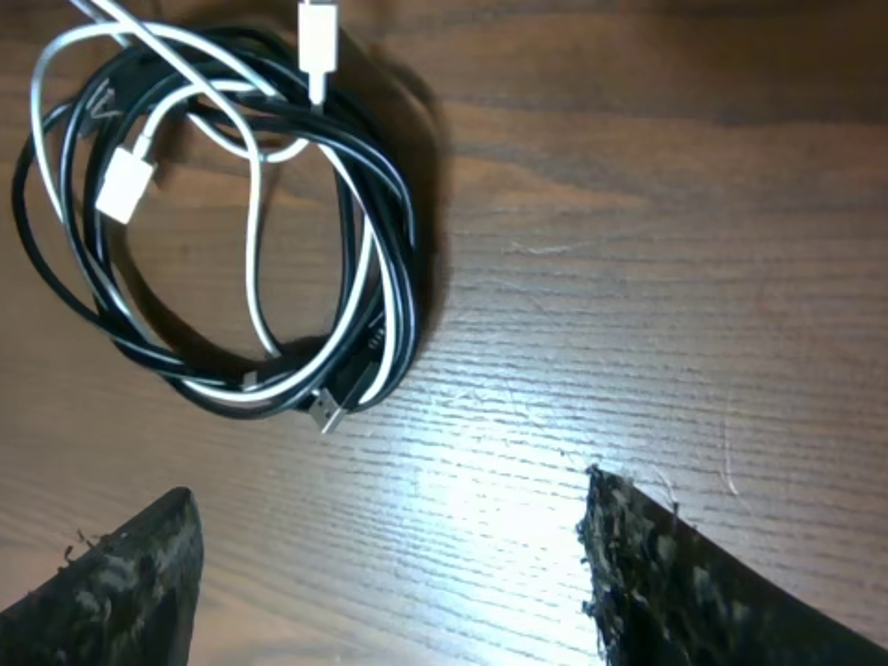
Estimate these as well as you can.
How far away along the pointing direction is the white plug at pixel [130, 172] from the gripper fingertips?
around 145 mm
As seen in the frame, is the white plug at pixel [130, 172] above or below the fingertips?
above
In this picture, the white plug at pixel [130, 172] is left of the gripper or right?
left
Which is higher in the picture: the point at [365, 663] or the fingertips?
the fingertips
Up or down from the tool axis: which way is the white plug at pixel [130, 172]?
up
